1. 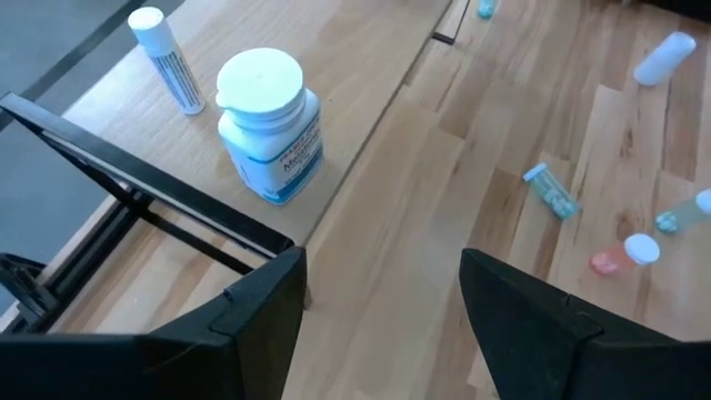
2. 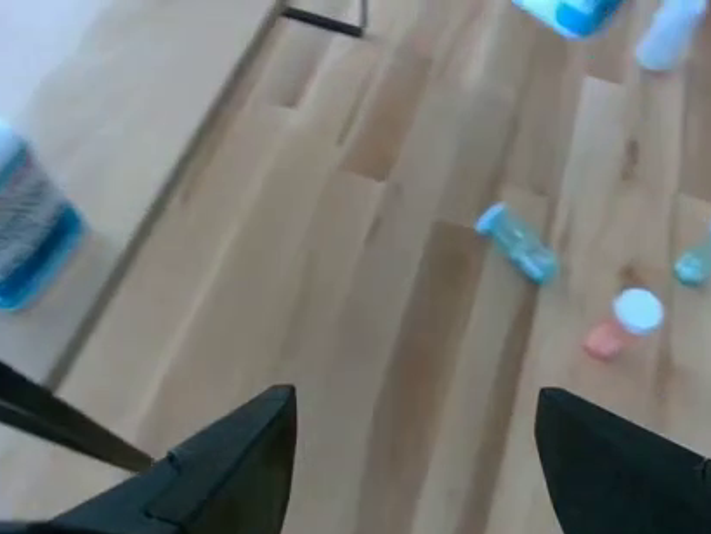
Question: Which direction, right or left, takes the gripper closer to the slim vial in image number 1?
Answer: left

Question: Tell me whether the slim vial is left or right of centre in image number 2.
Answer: right

